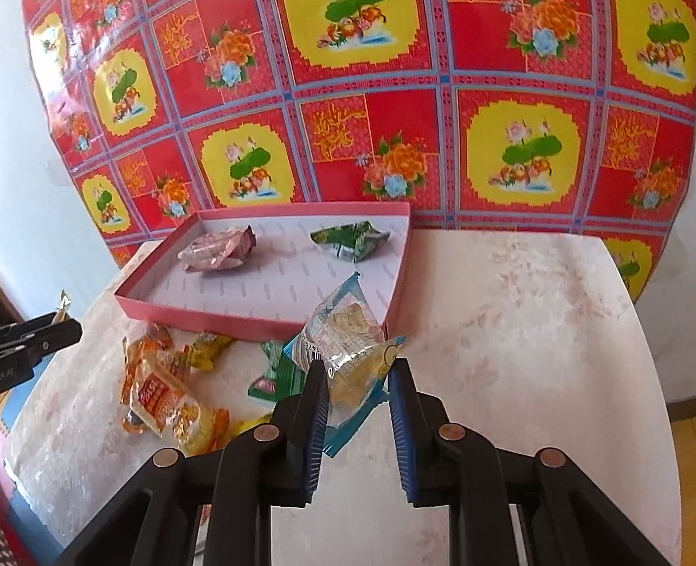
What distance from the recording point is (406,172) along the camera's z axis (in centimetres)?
31.1

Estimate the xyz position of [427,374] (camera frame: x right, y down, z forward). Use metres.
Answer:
(0.053, 0.061, 0.212)

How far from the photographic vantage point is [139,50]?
0.250 metres

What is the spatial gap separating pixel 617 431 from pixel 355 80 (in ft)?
1.105

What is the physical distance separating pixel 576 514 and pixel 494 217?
0.316 m

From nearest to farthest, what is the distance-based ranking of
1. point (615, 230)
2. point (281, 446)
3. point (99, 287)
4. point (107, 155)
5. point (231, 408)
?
point (281, 446), point (231, 408), point (615, 230), point (107, 155), point (99, 287)

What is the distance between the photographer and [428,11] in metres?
0.199

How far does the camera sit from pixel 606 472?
0.410ft

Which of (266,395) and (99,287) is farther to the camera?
(99,287)

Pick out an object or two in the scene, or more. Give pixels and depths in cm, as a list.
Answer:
- pink tray [252, 321]: 22.9 cm
- white patterned table [523, 325]: 22.0 cm

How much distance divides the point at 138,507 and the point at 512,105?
0.334 m

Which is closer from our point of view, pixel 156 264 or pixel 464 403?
pixel 464 403

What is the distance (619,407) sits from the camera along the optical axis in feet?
0.492

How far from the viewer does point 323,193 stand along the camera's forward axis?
347 mm

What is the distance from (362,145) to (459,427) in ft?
0.924

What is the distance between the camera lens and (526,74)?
0.693 feet

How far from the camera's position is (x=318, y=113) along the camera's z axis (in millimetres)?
286

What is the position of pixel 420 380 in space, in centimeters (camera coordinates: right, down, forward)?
(4.8, 6.4, 21.0)
